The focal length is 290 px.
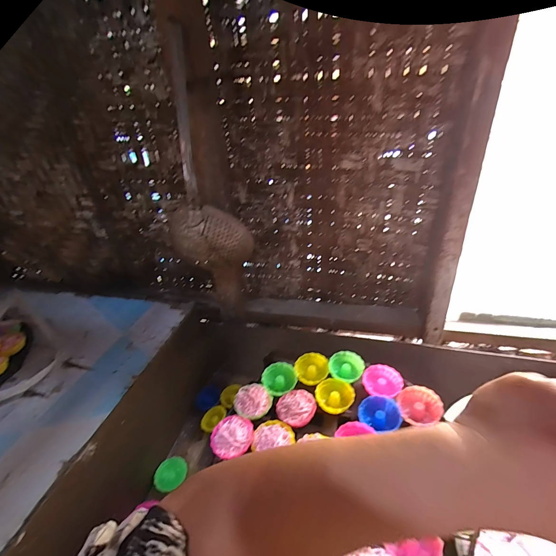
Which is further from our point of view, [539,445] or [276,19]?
[276,19]

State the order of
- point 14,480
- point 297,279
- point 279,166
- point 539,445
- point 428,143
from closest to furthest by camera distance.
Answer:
point 539,445
point 14,480
point 428,143
point 279,166
point 297,279

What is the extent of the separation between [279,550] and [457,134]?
0.709 metres

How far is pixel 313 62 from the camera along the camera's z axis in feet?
1.931

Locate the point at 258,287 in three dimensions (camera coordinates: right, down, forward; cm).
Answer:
(-6.3, 3.1, 92.5)

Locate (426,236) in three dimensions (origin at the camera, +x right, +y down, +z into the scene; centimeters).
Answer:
(35.3, -9.9, 69.6)

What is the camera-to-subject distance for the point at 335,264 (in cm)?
81.1

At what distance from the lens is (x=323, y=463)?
0.599 ft

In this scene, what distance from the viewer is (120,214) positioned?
824 millimetres

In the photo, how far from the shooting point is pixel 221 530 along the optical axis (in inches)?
6.92

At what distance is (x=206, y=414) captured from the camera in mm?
693

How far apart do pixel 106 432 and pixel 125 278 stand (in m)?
0.651

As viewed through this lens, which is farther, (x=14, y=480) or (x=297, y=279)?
(x=297, y=279)

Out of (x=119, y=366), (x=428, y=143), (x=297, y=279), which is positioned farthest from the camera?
(x=297, y=279)

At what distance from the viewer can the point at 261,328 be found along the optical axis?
0.914 meters

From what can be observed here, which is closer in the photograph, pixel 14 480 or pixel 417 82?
pixel 14 480

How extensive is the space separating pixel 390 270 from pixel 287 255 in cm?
28.2

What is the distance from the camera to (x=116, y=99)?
683 millimetres

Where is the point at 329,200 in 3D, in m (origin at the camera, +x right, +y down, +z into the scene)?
(0.127, -0.194, 0.726)

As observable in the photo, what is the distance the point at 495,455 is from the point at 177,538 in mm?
186

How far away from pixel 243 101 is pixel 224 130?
0.240 ft

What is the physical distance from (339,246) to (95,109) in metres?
0.692

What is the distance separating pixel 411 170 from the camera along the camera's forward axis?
64.1 cm
